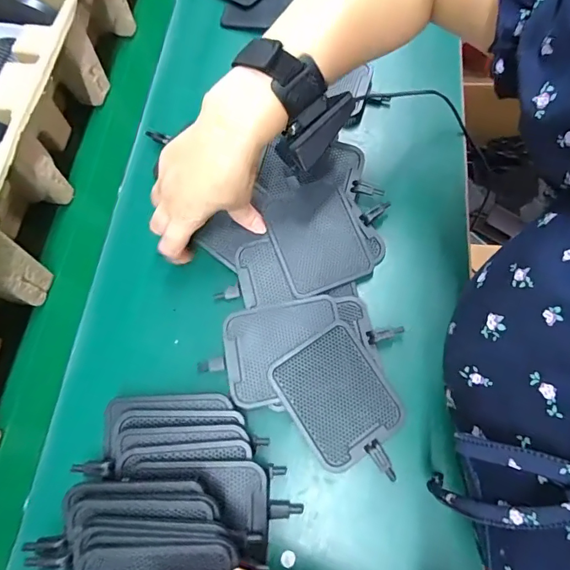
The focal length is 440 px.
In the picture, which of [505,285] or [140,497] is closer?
[505,285]

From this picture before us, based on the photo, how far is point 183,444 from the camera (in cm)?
34.5

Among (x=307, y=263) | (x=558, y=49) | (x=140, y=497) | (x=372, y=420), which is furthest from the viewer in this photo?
(x=307, y=263)

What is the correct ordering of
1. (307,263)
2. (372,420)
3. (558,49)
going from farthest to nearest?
1. (307,263)
2. (372,420)
3. (558,49)

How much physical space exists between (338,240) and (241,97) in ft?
0.52

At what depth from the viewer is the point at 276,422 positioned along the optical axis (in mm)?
368

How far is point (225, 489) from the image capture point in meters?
0.34

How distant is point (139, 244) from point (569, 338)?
1.193 feet

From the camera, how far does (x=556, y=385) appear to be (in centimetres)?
18.9

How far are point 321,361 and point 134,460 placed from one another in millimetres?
157

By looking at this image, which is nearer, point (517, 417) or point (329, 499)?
point (517, 417)

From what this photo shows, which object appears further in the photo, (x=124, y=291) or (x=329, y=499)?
(x=124, y=291)

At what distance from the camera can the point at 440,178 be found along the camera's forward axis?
451mm

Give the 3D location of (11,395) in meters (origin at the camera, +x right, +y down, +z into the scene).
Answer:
(-0.237, 0.095, 0.417)

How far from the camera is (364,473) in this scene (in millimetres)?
347

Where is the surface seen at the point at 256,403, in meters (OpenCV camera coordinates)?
(-0.021, 0.095, 0.366)

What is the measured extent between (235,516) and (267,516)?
0.93 inches

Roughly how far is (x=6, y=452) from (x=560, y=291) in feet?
1.42

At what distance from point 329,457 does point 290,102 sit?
27.0 centimetres

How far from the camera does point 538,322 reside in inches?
7.73

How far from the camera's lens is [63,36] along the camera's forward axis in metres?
0.40

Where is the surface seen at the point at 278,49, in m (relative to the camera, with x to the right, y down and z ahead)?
(-0.004, -0.155, 0.278)

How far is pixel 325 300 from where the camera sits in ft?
1.25
